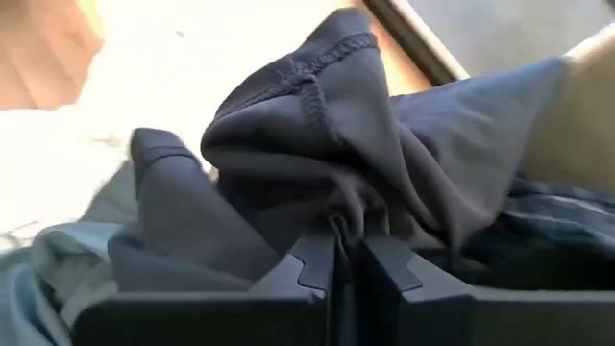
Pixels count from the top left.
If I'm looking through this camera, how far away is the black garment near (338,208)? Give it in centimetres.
9.9 centimetres
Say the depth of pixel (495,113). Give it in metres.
0.134 metres
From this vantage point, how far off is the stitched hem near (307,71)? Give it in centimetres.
10.7 centimetres
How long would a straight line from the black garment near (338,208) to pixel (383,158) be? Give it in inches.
0.8 inches
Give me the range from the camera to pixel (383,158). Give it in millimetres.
98 millimetres
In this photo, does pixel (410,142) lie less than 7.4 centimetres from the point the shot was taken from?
No
